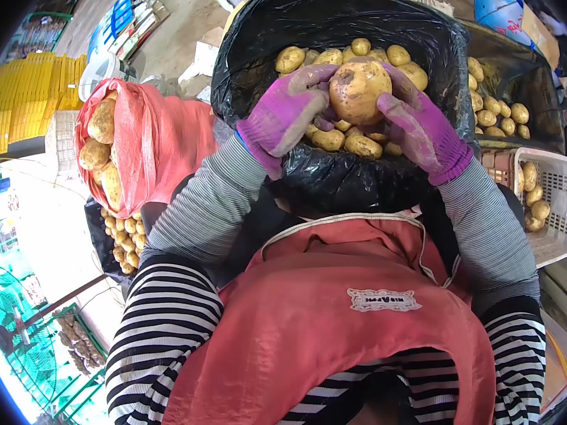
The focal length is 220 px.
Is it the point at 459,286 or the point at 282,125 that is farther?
the point at 459,286

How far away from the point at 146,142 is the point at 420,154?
0.429 metres

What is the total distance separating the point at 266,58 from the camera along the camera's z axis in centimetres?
48.6

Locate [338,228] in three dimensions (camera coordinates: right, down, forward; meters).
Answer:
(0.091, 0.027, 0.354)

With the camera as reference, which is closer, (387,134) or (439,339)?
(439,339)

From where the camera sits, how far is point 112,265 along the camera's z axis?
93.1cm

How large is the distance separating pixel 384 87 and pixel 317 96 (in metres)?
0.071

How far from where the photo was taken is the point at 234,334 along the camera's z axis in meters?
0.145

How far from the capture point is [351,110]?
0.195m

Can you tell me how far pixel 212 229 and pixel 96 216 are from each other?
3.645 feet

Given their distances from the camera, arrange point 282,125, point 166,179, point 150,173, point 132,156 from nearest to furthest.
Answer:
point 282,125 → point 132,156 → point 150,173 → point 166,179

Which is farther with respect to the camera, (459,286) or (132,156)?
(132,156)

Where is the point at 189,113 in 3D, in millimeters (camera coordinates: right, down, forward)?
(-262, -274, 519)

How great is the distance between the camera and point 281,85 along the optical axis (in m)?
0.199

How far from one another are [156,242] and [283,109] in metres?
0.217

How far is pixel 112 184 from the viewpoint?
34.7 centimetres

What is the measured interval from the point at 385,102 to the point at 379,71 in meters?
0.033

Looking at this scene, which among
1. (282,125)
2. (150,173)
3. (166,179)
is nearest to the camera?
(282,125)

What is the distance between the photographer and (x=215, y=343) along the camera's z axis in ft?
0.448

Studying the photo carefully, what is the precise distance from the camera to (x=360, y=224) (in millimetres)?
354

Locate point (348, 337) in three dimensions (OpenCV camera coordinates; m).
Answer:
(0.043, 0.084, 0.123)

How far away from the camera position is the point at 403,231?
30.8cm

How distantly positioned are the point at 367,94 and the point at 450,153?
0.358 ft
